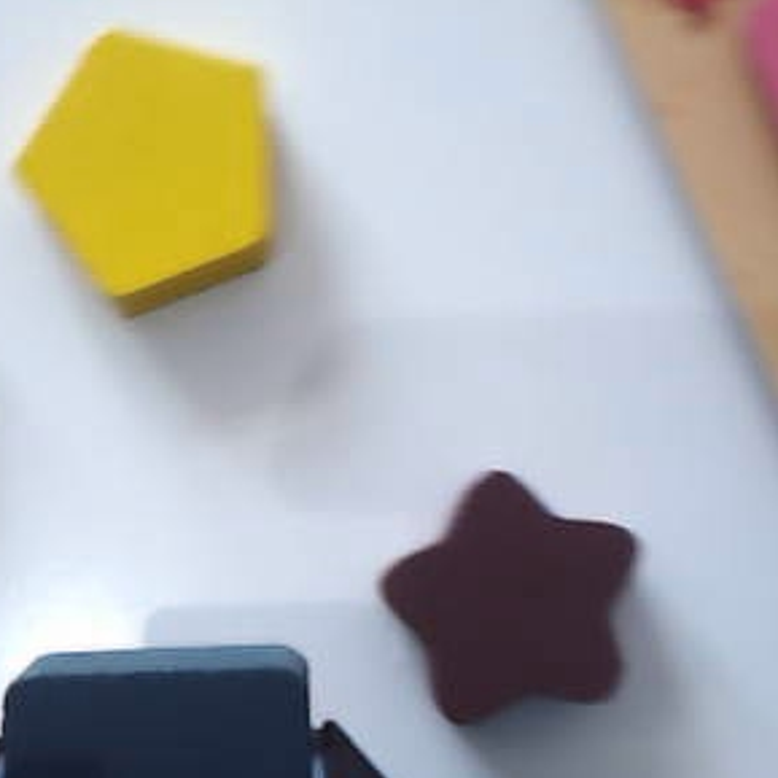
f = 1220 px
If the photo were flipped upside down, which of the star cut-out or the yellow pentagon would end up nearer the bottom edge?
The yellow pentagon.
If the star cut-out were shoved sideways into the yellow pentagon, which side of the star cut-out would take the hit, right or left, as the camera sees it?
Left.
Measuring distance in pixels from the image's bottom edge, which of the yellow pentagon or the star cut-out is closer?
The star cut-out.
Pick the item nearer the photo's right edge: the yellow pentagon or the star cut-out?
The star cut-out.
